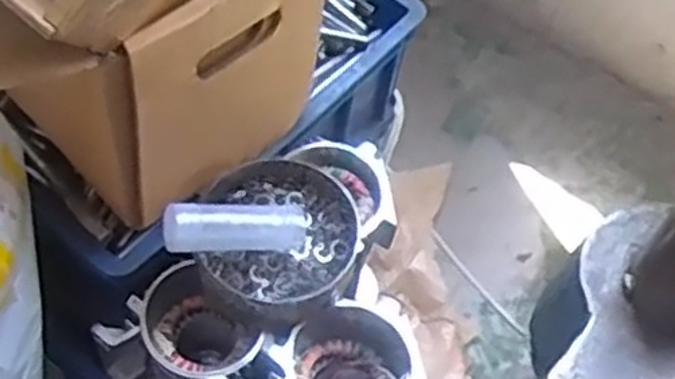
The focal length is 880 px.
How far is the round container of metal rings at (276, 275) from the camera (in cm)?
68.8
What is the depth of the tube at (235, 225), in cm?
65.9
